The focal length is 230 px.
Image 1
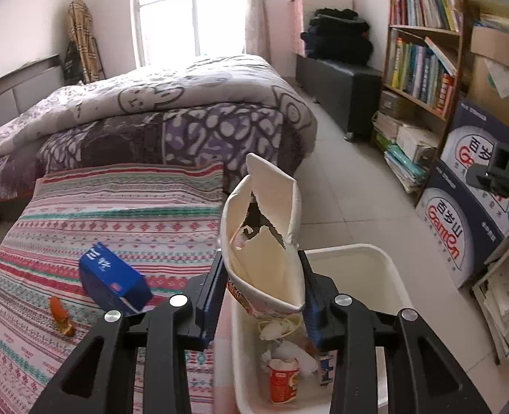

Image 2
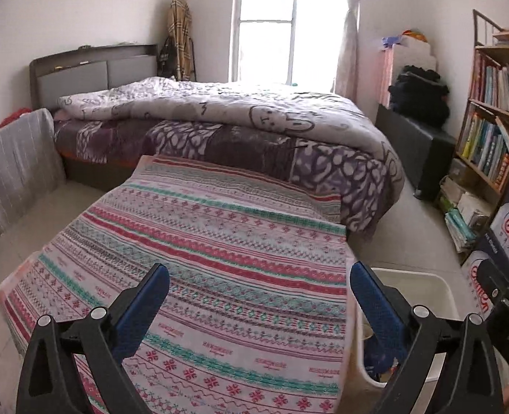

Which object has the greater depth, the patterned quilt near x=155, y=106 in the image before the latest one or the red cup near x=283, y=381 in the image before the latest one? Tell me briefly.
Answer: My answer is the patterned quilt.
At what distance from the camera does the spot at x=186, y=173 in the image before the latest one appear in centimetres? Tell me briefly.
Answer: Approximately 47.9 centimeters.
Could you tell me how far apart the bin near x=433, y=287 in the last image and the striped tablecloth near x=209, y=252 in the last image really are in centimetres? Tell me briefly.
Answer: About 45.9 centimeters.
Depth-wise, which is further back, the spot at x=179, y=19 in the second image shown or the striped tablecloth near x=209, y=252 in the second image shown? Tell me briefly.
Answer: Farther: the spot at x=179, y=19 in the second image shown
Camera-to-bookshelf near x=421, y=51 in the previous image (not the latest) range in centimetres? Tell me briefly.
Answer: Roughly 54.4 centimeters.
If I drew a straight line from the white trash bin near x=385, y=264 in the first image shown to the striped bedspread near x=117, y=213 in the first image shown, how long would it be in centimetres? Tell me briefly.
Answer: approx 43.9 centimeters
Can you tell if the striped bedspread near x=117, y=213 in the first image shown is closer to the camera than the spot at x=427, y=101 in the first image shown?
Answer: yes
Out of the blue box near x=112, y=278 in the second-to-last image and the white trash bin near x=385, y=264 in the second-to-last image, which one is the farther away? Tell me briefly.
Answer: The white trash bin is the more distant one.
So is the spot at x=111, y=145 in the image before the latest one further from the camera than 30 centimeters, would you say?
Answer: yes
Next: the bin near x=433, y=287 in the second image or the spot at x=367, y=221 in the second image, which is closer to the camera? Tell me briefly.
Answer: Should be the bin near x=433, y=287 in the second image.
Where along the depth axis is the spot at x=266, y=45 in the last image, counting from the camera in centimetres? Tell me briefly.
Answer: That's 216.9 centimeters.
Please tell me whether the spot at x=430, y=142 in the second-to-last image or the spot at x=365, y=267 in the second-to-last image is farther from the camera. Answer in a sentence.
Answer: My answer is the spot at x=430, y=142 in the second-to-last image.
